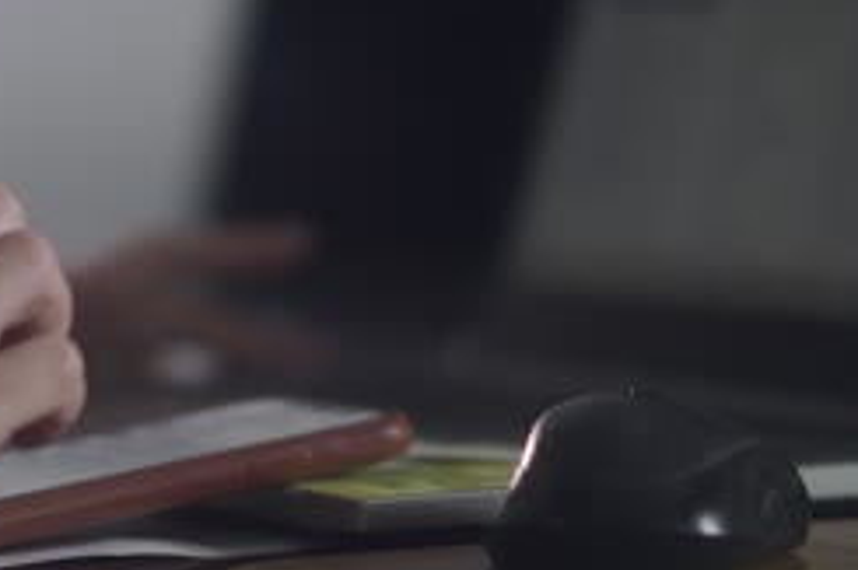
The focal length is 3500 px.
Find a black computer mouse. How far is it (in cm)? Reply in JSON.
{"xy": [646, 494], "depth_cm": 103.7}
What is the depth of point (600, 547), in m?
1.042
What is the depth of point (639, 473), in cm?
103.9
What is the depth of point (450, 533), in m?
1.135
